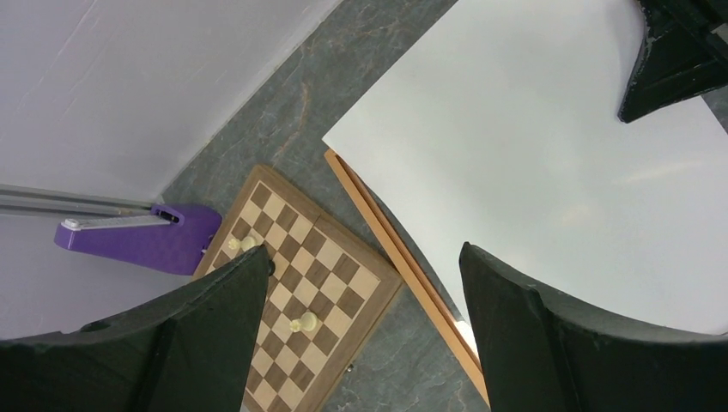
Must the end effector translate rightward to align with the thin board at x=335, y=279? no
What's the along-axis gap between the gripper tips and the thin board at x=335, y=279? approximately 6.1 in
